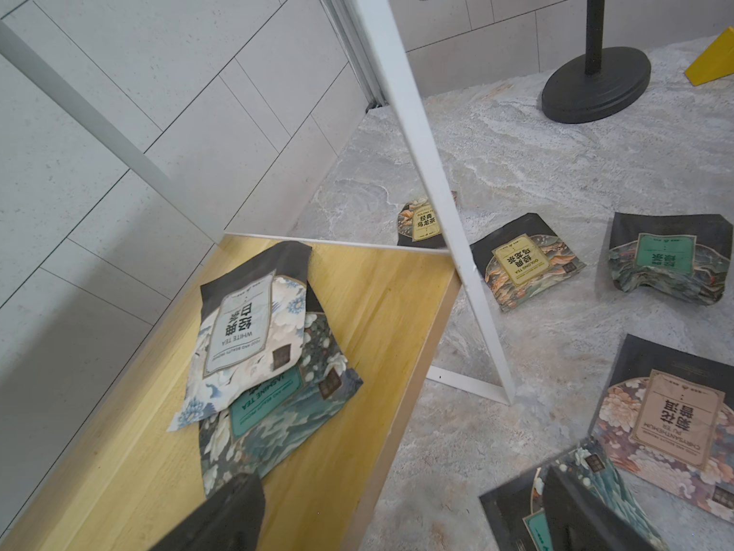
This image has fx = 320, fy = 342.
Operator: When the yellow-label sachet located at x=524, y=262 is moved to the teal-label sachet located at x=272, y=401, is the motion up or down in the image?
Robot: down
Operator: Would getting the tan-label sachet located at x=679, y=424 to the yellow-label sachet located at x=524, y=262 involve moving it closer to the camera or farther from the camera?
Robot: farther
Operator: To reach the tan-label sachet located at x=679, y=424, which way would the teal-label sachet located at x=272, y=401 need to slide across the image, right or left?
Robot: right
Operator: To get the white-label sachet located at x=242, y=324 over to the yellow-label sachet located at x=524, y=262, would it have to go right or left in the image?
Robot: right
Operator: If the white-label sachet located at x=242, y=324 is the reference, is the yellow-label sachet located at x=524, y=262 closer to the camera or farther away?
Robot: farther
Operator: hey, quick one: if someone slid the yellow-label sachet located at x=524, y=262 over to the teal-label sachet located at x=272, y=401, would it be getting closer to the camera or farther from it?
Robot: closer
